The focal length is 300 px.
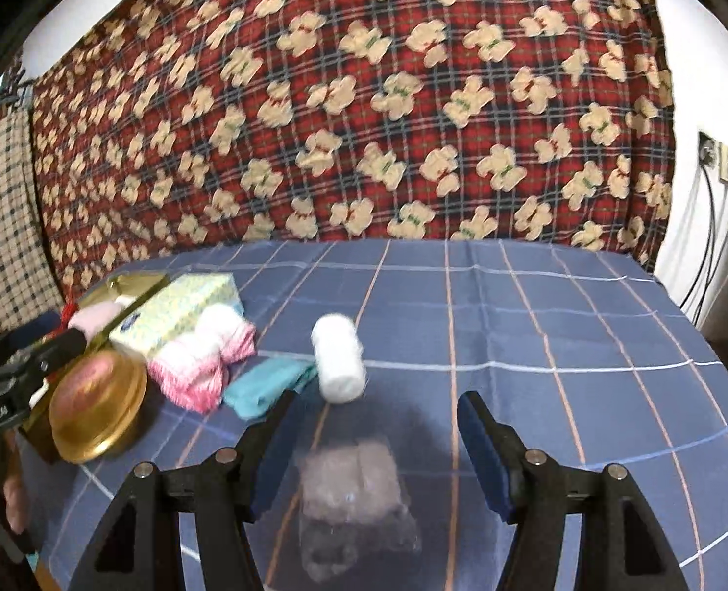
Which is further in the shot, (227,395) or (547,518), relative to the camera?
(227,395)

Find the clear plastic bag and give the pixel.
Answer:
[353,499]

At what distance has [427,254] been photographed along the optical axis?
0.422 meters

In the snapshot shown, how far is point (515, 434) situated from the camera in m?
0.078

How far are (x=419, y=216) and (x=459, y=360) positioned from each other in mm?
297

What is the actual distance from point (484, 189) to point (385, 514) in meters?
0.441

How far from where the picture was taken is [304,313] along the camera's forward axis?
0.314 m

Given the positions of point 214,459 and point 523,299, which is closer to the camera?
point 214,459

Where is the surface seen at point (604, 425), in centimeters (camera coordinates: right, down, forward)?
(17.0, 8.9, 14.7)

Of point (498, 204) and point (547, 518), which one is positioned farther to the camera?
point (498, 204)

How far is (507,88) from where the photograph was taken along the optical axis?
0.325m

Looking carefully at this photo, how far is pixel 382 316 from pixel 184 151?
473 mm

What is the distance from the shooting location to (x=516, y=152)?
0.373 metres

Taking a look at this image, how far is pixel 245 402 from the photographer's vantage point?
0.179 m

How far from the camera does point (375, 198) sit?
0.464 m

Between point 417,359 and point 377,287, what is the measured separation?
130 mm

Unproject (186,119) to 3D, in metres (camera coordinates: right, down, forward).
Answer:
(-0.317, -0.318, 0.399)

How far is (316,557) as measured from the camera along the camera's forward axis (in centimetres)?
10.6
